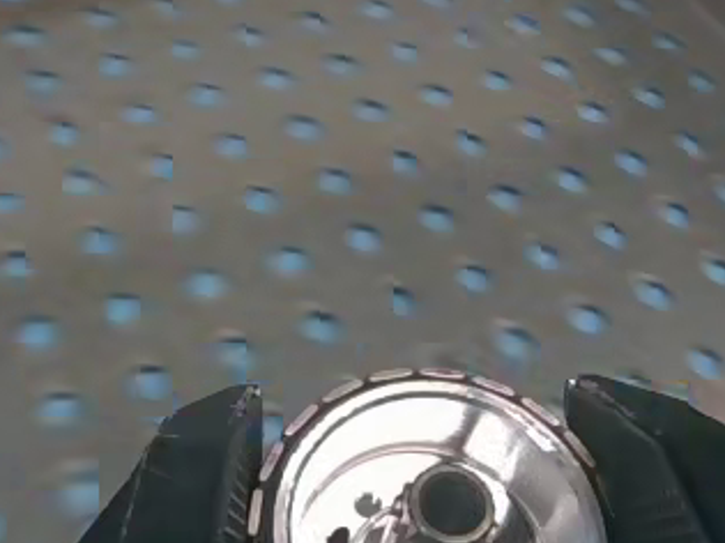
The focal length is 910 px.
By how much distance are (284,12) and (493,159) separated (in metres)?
0.066

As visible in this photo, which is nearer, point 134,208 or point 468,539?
point 468,539

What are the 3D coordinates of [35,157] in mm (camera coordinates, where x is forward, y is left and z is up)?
(190, 69, 24)

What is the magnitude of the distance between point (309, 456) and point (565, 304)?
0.344ft

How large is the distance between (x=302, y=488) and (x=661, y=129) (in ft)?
0.522

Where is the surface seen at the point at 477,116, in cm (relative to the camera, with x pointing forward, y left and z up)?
(21.3, -2.6, 3.6)

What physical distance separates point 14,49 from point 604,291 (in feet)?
0.465

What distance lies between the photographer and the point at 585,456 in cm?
8.8

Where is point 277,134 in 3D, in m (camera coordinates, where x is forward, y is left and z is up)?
(0.202, 0.019, 0.030)

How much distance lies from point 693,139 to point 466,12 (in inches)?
2.51

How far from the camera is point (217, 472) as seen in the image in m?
0.077

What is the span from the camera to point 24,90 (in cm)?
20.1

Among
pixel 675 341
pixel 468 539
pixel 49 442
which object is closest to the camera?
pixel 468 539

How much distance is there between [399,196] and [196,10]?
0.074 metres

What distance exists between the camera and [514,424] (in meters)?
0.091

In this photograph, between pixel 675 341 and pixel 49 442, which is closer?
pixel 49 442

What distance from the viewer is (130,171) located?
191mm

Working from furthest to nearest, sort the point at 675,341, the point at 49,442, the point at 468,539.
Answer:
the point at 675,341 > the point at 49,442 > the point at 468,539

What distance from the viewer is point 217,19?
0.730 feet

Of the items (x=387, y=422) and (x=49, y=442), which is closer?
(x=387, y=422)

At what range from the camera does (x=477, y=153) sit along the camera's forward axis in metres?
0.206

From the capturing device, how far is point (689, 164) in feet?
0.694

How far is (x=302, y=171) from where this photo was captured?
19.7 centimetres
